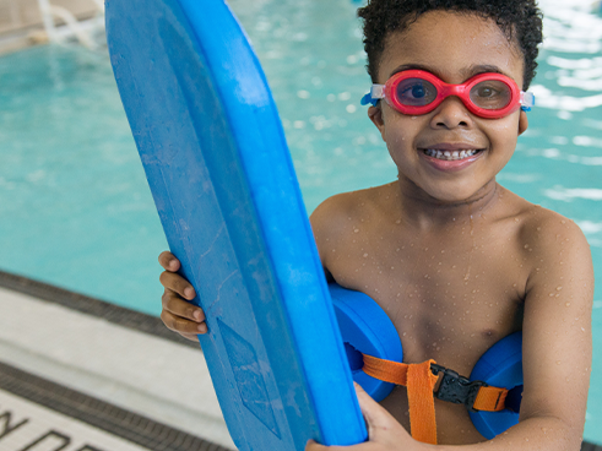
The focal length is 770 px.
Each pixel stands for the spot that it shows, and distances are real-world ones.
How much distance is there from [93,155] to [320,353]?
16.3 feet

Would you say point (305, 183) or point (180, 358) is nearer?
point (180, 358)

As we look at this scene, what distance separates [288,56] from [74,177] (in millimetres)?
2980

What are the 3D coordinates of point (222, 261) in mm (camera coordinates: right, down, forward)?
(-92, 43, 918)

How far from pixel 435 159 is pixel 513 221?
20 centimetres

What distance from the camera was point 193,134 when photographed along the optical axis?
83 centimetres

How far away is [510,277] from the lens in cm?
117

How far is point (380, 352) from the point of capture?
121cm

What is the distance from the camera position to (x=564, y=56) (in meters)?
6.94

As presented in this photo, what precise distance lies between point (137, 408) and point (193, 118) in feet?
6.25

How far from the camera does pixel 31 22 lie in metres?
8.71

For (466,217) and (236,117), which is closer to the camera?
(236,117)

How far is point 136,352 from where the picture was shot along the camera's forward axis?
2.85 m

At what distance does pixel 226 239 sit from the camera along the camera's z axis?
862mm

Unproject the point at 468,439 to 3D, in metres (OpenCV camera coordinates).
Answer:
(0.27, 0.35, 1.25)

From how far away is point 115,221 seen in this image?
463 centimetres

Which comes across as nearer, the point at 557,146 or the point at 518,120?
the point at 518,120

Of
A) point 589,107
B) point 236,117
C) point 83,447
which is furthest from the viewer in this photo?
point 589,107

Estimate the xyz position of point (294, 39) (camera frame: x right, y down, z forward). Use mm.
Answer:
(-63, -1952, 8046)

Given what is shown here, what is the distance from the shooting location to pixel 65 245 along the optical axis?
14.4 feet

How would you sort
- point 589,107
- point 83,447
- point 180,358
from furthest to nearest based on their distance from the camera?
point 589,107 > point 180,358 > point 83,447

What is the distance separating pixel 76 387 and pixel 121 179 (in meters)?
2.65

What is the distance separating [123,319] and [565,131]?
3614 millimetres
